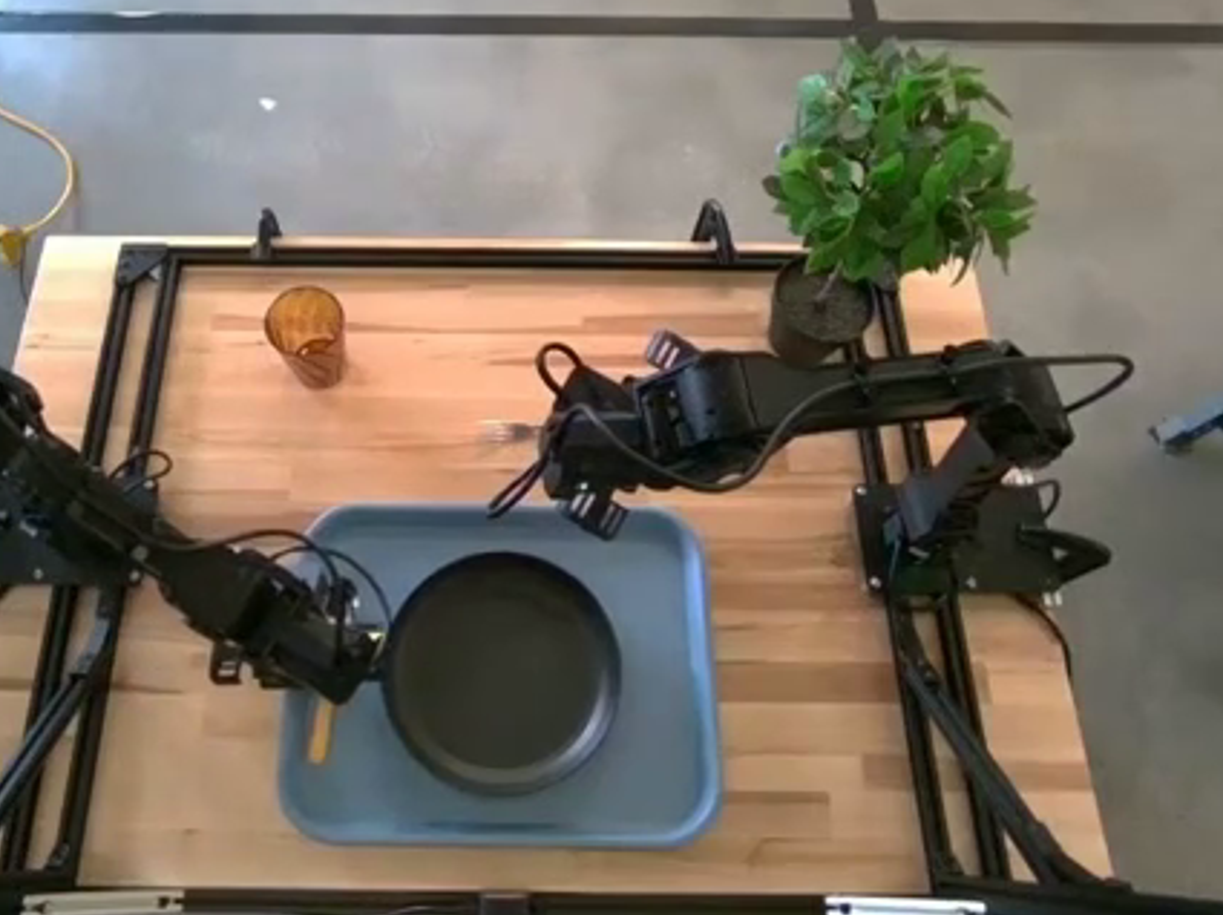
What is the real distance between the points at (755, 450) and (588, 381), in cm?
16.9
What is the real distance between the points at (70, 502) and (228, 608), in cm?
15.3
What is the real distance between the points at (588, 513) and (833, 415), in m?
0.231
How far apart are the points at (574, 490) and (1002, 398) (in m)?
0.295
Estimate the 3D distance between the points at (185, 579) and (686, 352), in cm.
45.0
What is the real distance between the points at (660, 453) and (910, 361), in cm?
18.2
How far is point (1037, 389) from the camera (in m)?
0.673
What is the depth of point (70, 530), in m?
0.886
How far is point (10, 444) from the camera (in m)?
0.739
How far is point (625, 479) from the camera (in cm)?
65.8
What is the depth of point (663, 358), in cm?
77.2
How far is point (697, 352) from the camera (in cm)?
77.8
